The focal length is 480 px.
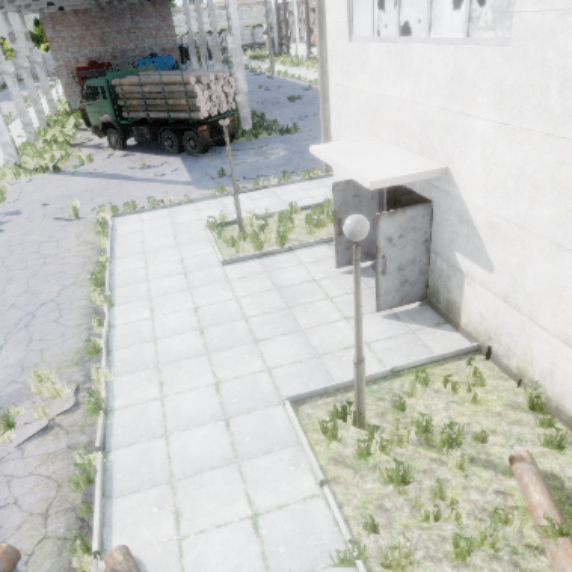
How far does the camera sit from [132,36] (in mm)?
43719

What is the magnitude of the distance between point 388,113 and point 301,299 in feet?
14.4

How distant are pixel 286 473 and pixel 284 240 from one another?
8096 millimetres

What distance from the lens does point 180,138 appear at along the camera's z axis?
25318mm

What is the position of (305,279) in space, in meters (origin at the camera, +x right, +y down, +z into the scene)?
(0.49, -0.10, 12.10)

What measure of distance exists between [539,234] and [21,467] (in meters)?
8.59

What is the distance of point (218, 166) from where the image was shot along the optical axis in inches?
898

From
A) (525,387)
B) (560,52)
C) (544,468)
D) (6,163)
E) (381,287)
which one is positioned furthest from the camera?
(6,163)

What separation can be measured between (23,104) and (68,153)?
705 cm

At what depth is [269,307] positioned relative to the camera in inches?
437

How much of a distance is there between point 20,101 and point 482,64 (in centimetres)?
3205

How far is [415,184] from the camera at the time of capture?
32.8 ft

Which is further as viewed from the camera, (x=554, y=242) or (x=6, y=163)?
(x=6, y=163)

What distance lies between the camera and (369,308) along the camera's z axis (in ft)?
34.8

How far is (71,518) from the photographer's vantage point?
6.49 m

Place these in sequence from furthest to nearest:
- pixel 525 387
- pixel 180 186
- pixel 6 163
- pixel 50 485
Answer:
pixel 6 163
pixel 180 186
pixel 525 387
pixel 50 485

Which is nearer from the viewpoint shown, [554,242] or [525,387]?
[554,242]

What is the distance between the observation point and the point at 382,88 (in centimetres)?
1054

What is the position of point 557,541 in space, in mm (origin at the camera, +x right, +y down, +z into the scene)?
(3062, 2886, 5231)

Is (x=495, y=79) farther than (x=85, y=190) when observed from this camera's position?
No

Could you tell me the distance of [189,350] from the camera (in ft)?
32.3

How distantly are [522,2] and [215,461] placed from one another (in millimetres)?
7528

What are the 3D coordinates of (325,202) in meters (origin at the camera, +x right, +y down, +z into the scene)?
(1.30, -2.68, 16.31)
